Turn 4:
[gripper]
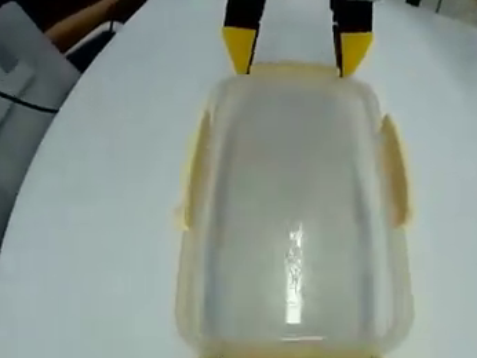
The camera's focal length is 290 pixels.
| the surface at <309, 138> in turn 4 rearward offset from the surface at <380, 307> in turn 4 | 6.4 centimeters. |
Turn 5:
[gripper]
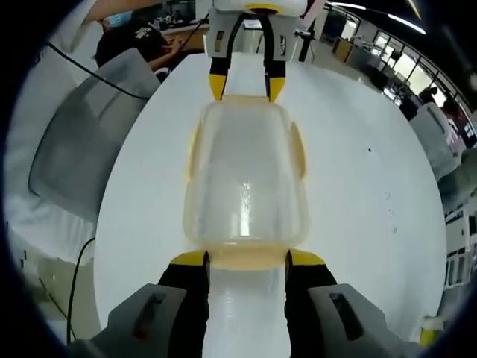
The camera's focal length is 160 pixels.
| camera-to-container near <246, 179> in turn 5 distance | 18.7 centimeters. |
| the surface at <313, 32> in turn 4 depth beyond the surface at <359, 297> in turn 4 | 18.0 centimeters. |
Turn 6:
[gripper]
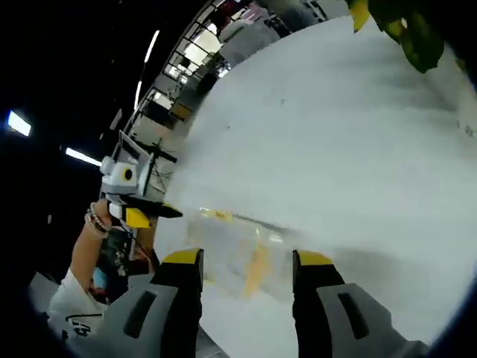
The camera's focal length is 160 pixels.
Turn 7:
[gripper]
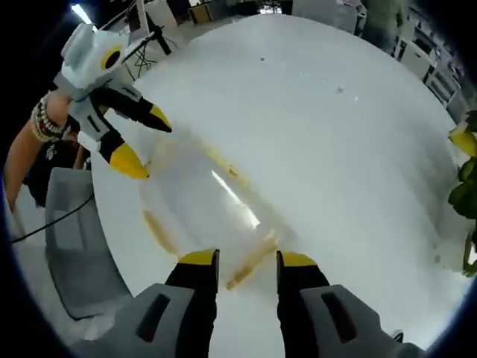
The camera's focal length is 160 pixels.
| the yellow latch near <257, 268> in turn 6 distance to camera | 23.6 centimeters. |
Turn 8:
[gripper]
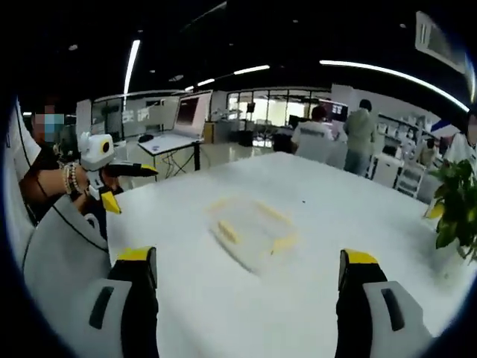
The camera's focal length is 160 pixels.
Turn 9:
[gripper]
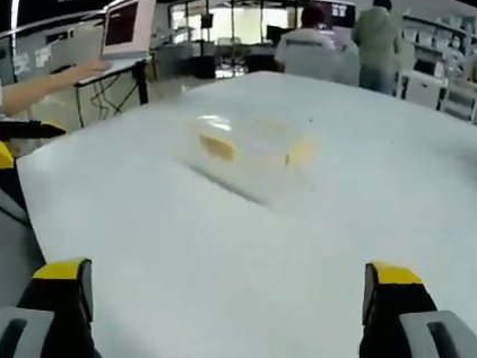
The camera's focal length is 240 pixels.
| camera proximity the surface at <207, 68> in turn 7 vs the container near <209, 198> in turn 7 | The container near <209, 198> in turn 7. |
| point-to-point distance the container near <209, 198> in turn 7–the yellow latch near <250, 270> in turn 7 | 12.0 centimeters. |
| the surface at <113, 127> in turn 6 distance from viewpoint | 405.8 centimeters. |
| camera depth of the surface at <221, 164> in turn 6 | 44.6 centimeters. |
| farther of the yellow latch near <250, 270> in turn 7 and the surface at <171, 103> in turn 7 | The surface at <171, 103> in turn 7. |
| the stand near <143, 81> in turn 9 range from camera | 86.3 centimeters. |
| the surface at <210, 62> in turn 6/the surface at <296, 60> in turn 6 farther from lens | The surface at <210, 62> in turn 6. |
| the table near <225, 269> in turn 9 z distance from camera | 22.9 centimeters. |
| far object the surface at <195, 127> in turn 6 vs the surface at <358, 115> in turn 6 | The surface at <195, 127> in turn 6. |
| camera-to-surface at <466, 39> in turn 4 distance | 35.9 centimeters. |
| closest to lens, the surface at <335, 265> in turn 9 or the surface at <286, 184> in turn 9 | The surface at <335, 265> in turn 9. |
